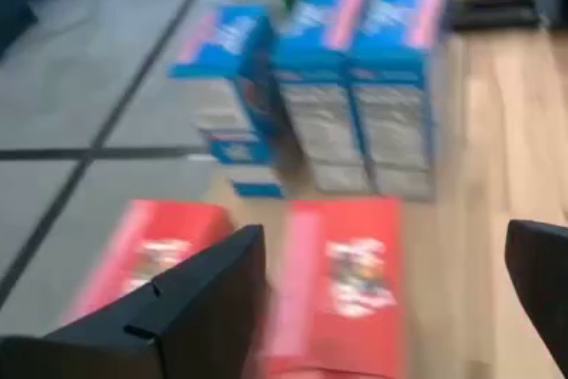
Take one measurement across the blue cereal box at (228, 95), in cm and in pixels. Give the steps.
Physical span ~ 13.0 cm
Edge pixels: (216, 9), (242, 194)
Span in pixels = sqrt((242 - 216)**2 + (194 - 9)**2) = 187 px
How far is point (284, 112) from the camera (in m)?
0.324
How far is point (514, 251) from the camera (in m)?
0.101
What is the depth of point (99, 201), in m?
1.768
